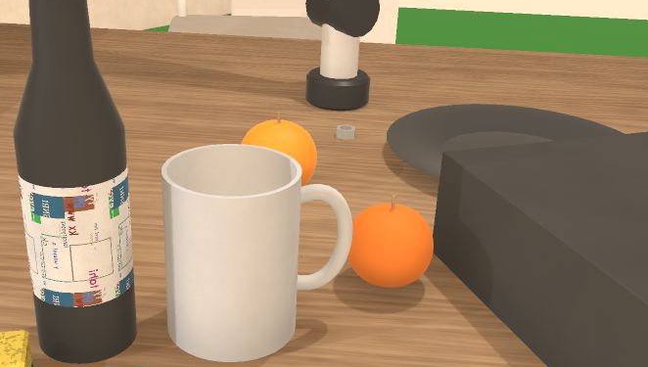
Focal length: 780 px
(1) Please report the distance between the lens and the bottle at (73, 179). Answer in a sentence.
Solution: In camera coordinates, the bottle at (73, 179) has a depth of 41.4 cm.
(2) Please determine whether the surface at (175, 326) is closer to the camera than the surface at (459, 169). Yes or no?
Solution: Yes
(3) Does the camera see the nut at (346, 132) at a greater distance than the mug at (239, 249)? Yes or no?
Solution: Yes
(4) Work out how far the surface at (462, 141) is from the camera's viewpoint. Answer in a sentence.
Solution: The surface at (462, 141) lies at roughly 83.2 cm from the camera.
